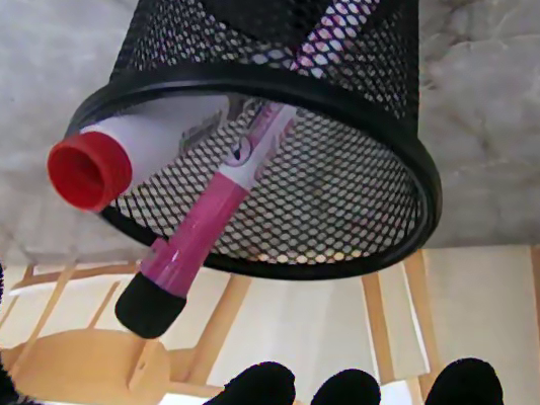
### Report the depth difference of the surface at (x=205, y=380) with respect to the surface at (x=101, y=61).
11 centimeters

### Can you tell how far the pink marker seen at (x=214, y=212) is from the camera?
15 centimeters

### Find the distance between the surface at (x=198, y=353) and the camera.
37 centimeters

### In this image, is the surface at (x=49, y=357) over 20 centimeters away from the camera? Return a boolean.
True

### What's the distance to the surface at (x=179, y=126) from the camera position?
12 centimeters

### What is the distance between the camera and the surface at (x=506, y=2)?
19 centimeters

